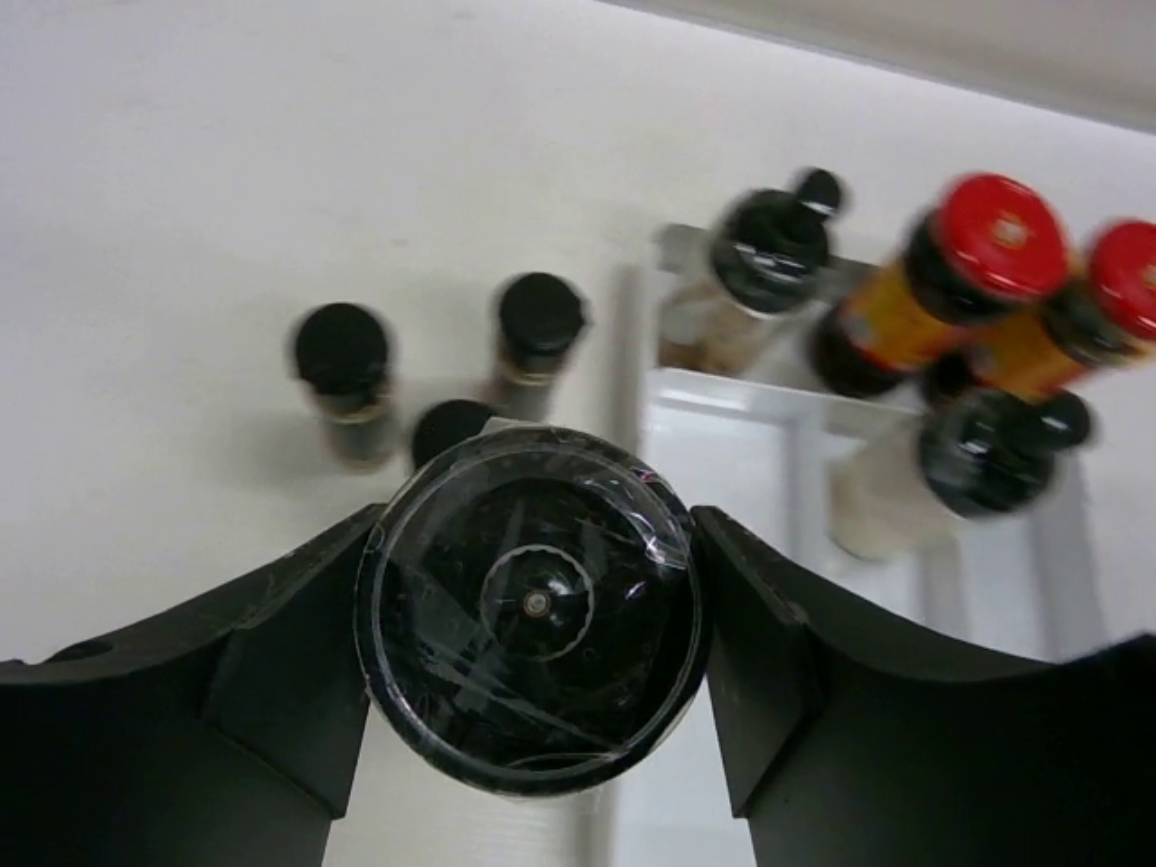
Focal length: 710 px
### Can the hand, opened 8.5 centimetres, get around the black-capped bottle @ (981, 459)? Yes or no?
yes

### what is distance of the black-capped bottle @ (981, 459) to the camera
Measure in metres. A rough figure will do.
around 0.30 metres

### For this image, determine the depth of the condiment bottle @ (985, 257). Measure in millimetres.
around 313 millimetres

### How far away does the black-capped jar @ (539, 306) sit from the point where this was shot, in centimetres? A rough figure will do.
around 30 centimetres

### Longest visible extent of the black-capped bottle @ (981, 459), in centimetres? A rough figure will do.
around 13 centimetres

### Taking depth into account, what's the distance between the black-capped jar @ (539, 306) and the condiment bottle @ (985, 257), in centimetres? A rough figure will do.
around 20 centimetres

